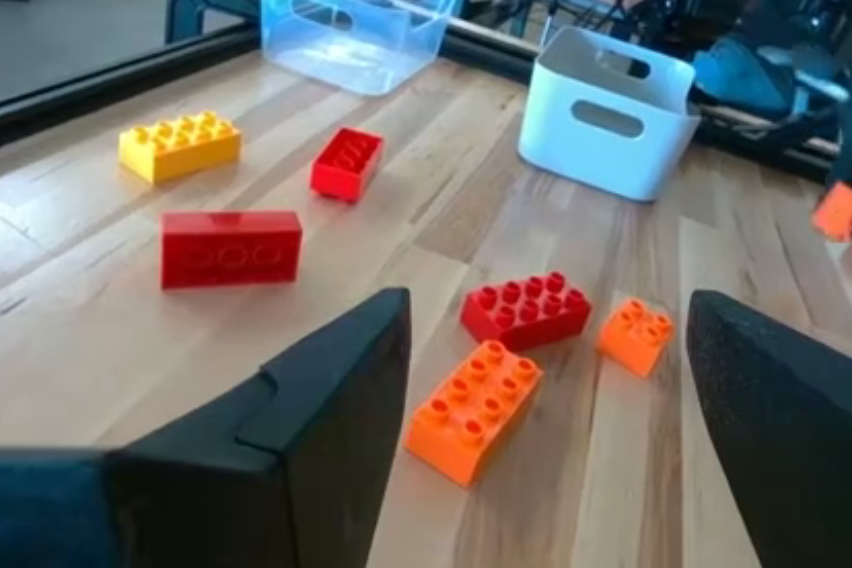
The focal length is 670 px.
<question>If the camera stays put, does the red block seen at (223, 245) need to go right or left to end up horizontally centred?
(A) left
(B) right</question>
<answer>B</answer>
<question>In the camera image, is the small orange block seen at (641, 332) up or down from the red block seen at (223, 245)?
(A) up
(B) down</question>
<answer>B</answer>
<question>Assuming the red block seen at (223, 245) stays put, should the yellow-orange block seen at (182, 147) be carried down or up in the picture to reach it?
(A) down
(B) up</question>
<answer>A</answer>
